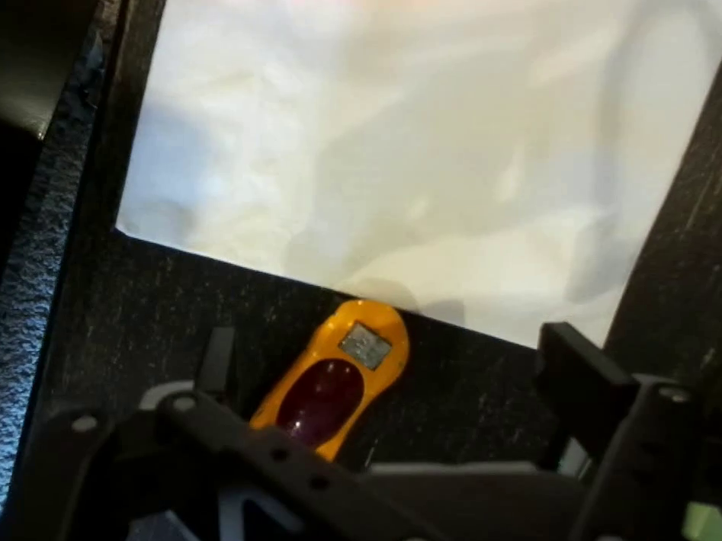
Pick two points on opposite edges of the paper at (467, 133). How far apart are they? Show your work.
Physical size ~ 16.6 cm
Edge pixels: (153, 60), (670, 181)
Size in the image = sqrt((670 - 153)**2 + (181 - 60)**2) = 531 px
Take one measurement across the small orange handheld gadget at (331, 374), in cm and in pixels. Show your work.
Physical size ~ 2.7 cm
Edge pixels: (302, 352), (370, 403)
Size in the image = sqrt((370 - 302)**2 + (403 - 352)**2) = 85 px
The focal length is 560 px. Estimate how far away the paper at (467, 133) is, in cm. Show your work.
Distance = focal length * physical size / size in the image = 560 * 16.6 / 531 = 17.5 cm
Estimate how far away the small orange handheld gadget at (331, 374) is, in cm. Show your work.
Distance = focal length * physical size / size in the image = 560 * 2.7 / 85 = 17.8 cm
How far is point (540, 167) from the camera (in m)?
0.177
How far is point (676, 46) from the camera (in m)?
0.170
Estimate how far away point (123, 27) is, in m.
0.165
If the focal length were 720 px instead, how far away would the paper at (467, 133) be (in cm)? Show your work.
Distance = focal length * physical size / size in the image = 720 * 16.6 / 531 = 22.5 cm
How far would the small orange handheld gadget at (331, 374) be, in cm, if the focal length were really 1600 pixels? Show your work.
Distance = focal length * physical size / size in the image = 1600 * 2.7 / 85 = 50.8 cm
